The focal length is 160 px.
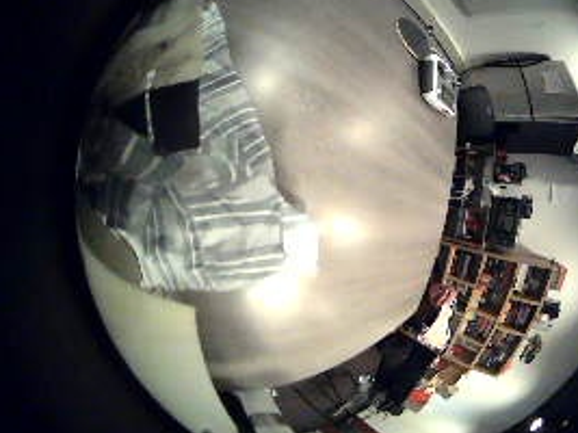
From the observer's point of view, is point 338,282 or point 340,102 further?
point 338,282

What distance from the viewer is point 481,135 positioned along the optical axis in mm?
495

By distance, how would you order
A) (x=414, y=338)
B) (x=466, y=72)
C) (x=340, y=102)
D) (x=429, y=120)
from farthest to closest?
1. (x=414, y=338)
2. (x=466, y=72)
3. (x=429, y=120)
4. (x=340, y=102)

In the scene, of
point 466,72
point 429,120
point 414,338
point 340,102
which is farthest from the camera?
point 414,338

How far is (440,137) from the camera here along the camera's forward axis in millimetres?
288

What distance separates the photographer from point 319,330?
29.2cm

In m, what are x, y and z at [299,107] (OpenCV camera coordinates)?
(0.003, -0.149, 0.203)

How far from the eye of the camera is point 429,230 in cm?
34.2

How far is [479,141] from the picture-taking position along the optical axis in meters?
0.778

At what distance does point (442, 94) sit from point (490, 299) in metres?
2.215

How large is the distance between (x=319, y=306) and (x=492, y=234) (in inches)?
79.41

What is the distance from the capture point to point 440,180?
31.9 centimetres

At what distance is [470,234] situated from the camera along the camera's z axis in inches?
40.78

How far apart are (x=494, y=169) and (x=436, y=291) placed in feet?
4.718

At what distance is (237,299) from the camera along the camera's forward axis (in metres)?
0.240

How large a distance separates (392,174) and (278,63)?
11.02 inches

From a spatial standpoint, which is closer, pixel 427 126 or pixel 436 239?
pixel 427 126

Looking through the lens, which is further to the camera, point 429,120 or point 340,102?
point 429,120

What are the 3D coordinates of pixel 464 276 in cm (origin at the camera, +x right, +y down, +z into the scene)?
(176.0, 77.6, 101.7)

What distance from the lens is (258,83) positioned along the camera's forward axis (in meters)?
0.184

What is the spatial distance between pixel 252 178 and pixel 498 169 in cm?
213.4

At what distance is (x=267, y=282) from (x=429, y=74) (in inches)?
22.02

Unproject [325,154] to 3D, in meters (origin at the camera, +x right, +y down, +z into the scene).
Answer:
(0.049, -0.090, 0.227)
